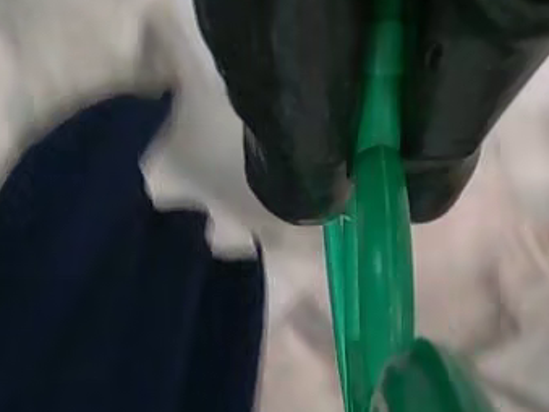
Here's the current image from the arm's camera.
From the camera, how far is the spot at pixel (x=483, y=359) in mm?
986 millimetres.
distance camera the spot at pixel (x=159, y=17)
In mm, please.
754 millimetres.
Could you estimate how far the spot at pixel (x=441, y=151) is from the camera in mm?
78 millimetres.
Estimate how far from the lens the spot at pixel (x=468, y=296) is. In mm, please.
923 millimetres.
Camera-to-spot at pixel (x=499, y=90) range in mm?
67 millimetres.
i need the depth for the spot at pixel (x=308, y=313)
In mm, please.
968 millimetres.
